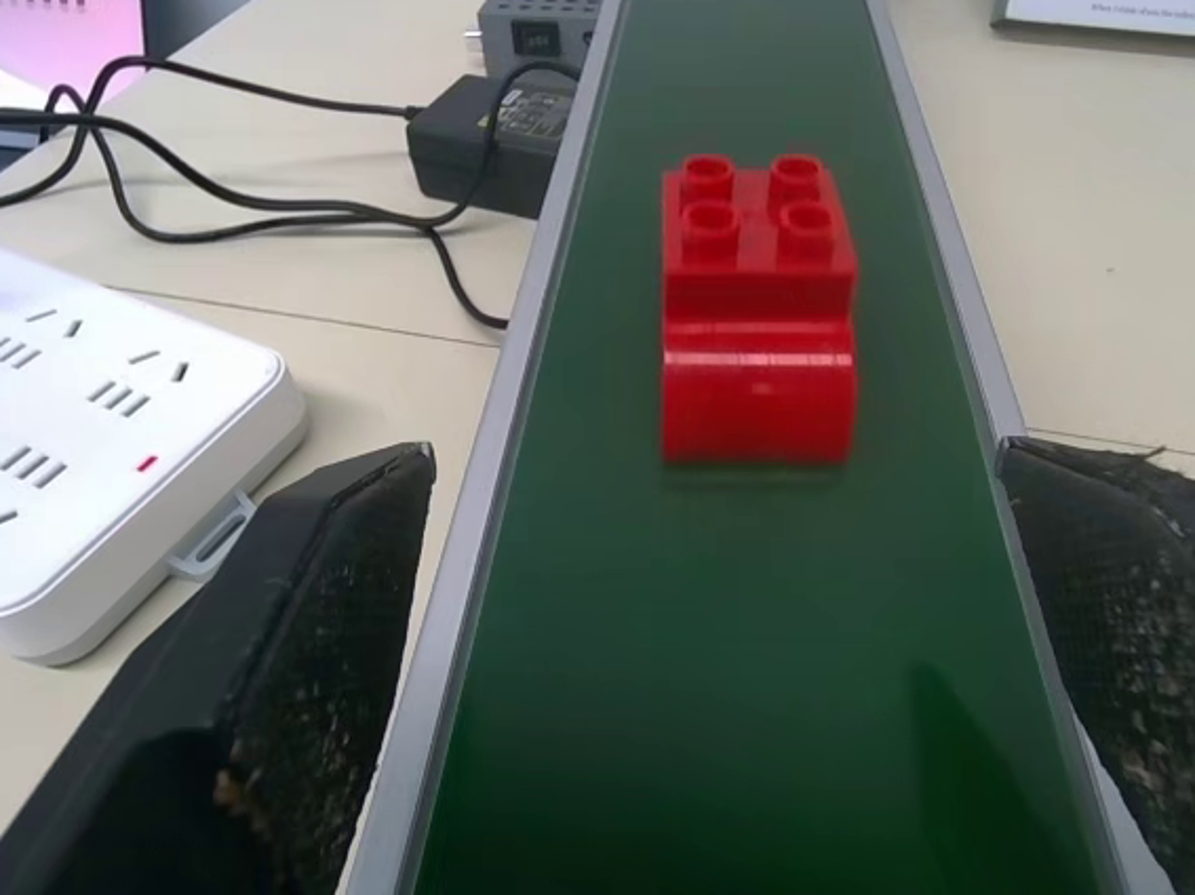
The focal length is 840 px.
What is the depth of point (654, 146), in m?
0.207
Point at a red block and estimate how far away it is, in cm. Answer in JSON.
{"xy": [757, 253], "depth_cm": 13.3}
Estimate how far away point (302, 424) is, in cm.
24.1
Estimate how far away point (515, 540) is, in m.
0.125
